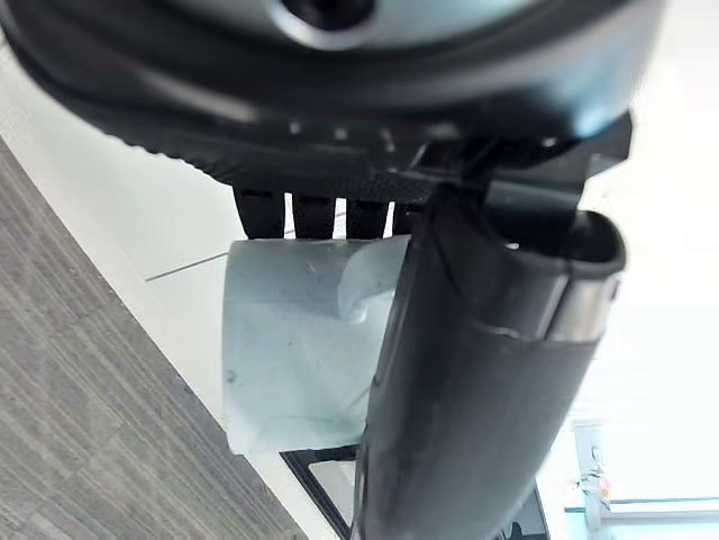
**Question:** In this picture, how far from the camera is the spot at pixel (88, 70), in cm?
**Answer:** ~4.9 cm

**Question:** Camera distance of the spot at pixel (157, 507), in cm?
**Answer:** ~75.9 cm

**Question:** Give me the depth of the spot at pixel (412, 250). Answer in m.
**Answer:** ~0.064 m

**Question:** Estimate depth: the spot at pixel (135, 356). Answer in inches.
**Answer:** ~31.5 in

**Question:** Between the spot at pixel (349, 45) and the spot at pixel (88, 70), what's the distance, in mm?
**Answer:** ~40 mm

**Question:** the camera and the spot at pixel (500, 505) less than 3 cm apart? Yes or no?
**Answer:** No

